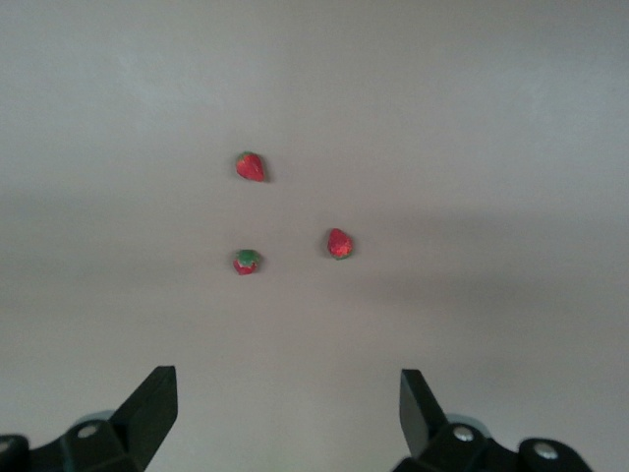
the red strawberry at pixel (250, 167) span across: 3 cm
camera range to the red strawberry at pixel (250, 167): 45 cm
